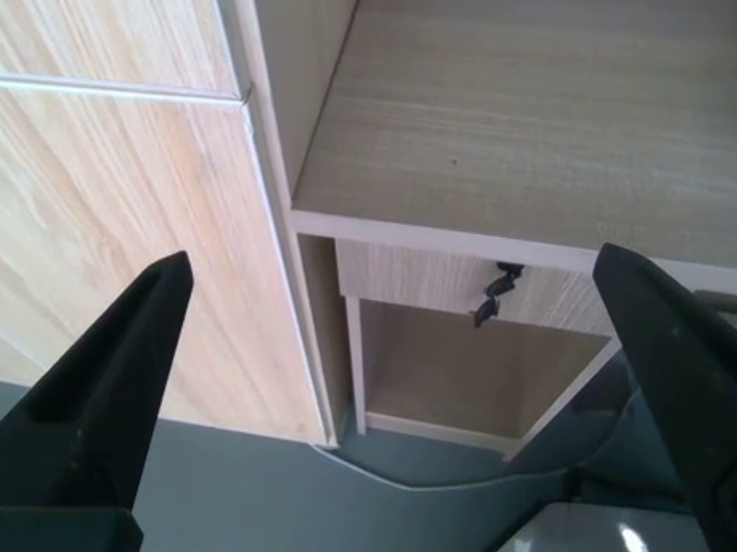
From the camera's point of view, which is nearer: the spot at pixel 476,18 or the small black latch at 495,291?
the small black latch at 495,291
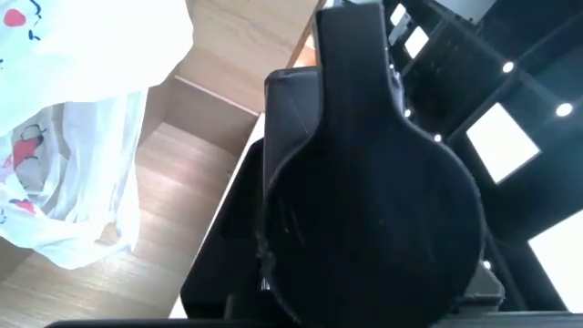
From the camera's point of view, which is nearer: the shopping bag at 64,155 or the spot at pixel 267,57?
the shopping bag at 64,155
